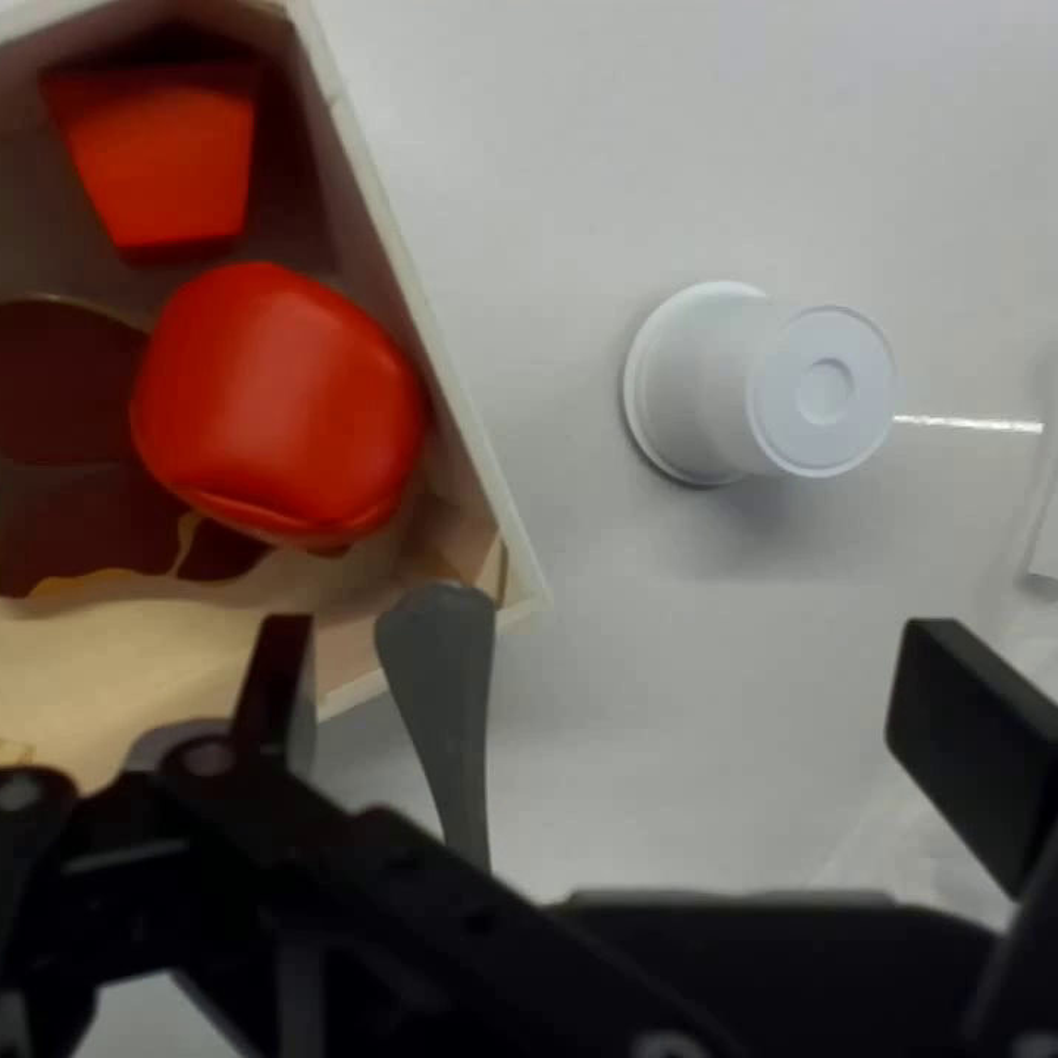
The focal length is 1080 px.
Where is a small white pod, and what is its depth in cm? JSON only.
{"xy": [819, 391], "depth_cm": 22.7}
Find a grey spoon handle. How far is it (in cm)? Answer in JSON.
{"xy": [441, 676], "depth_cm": 17.6}
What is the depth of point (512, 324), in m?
0.26
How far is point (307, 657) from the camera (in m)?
0.15
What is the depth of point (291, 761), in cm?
12.8
